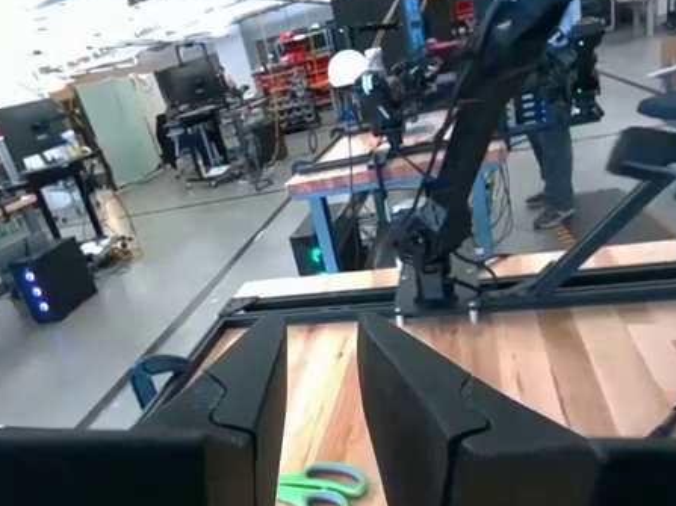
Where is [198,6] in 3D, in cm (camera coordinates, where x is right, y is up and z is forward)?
(-154.9, 274.6, 529.1)

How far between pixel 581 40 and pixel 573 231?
1.470m

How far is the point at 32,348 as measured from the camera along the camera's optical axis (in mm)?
3332

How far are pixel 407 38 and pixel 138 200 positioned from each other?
4.267 metres

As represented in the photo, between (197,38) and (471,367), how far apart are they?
5.687 m

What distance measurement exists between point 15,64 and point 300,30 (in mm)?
3065

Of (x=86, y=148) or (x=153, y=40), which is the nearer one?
(x=86, y=148)

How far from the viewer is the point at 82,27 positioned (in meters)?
5.108

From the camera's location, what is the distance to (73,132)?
187.95 inches

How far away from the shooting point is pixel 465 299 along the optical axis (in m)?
0.776

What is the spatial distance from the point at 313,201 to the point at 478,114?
1441 mm

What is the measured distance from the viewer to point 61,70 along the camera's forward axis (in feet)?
16.765

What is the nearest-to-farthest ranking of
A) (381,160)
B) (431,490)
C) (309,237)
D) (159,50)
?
(431,490)
(381,160)
(309,237)
(159,50)

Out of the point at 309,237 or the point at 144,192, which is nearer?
the point at 309,237

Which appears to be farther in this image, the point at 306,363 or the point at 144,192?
the point at 144,192

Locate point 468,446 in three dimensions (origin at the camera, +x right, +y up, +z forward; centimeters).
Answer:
(1.5, -2.3, 6.0)

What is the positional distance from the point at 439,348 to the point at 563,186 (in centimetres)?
285.5

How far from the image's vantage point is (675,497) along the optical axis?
3.9 cm

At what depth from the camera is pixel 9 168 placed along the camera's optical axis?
4319 millimetres

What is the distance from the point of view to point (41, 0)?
189.95 inches

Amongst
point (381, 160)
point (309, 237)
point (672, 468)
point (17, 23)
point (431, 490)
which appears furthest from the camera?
point (17, 23)

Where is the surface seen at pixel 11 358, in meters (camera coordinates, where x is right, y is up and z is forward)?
(-2.316, -0.754, 3.220)

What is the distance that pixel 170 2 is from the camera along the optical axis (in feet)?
17.187
